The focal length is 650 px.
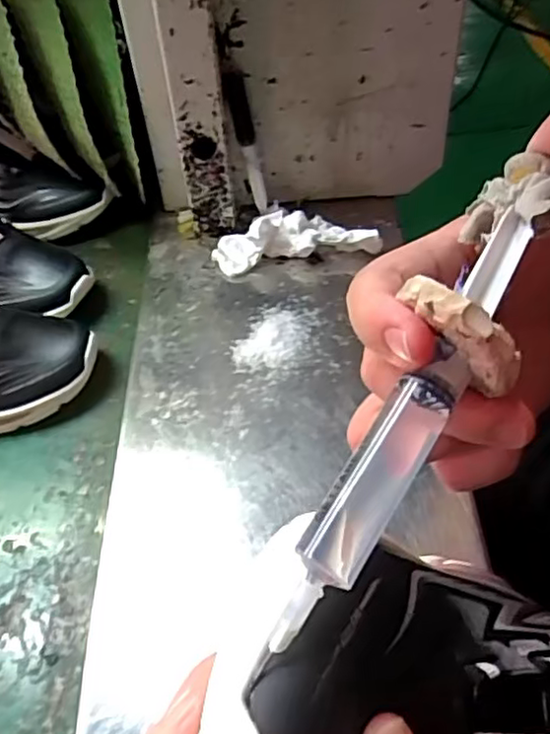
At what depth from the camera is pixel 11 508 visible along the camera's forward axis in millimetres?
471

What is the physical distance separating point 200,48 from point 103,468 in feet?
1.035

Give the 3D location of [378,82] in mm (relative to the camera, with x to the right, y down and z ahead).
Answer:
(86, -235, 522)

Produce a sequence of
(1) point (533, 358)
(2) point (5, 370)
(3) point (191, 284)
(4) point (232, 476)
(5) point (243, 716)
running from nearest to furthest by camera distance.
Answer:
1. (5) point (243, 716)
2. (1) point (533, 358)
3. (4) point (232, 476)
4. (2) point (5, 370)
5. (3) point (191, 284)

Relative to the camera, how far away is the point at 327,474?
1.460 feet

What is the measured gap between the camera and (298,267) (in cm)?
57.0

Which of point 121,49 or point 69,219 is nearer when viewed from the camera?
point 121,49

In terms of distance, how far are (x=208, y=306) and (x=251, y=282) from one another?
0.048m

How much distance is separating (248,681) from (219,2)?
1.496 ft

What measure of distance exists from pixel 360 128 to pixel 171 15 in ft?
0.639

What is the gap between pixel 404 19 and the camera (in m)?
0.483

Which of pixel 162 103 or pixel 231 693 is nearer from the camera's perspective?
pixel 231 693

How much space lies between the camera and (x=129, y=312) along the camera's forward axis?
579 millimetres

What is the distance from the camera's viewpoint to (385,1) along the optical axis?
0.472 metres

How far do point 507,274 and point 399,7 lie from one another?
37.7 centimetres

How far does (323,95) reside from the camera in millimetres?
530

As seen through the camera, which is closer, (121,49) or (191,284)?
(121,49)

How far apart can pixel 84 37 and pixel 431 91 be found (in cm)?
28.6

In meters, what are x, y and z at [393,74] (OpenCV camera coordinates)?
(0.097, -0.239, 0.518)

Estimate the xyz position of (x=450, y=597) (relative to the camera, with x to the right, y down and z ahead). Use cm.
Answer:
(6.2, 8.1, 24.1)

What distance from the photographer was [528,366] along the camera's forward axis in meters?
0.262

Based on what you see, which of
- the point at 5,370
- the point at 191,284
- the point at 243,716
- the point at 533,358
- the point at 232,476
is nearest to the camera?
the point at 243,716

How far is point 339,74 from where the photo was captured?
51.5 centimetres
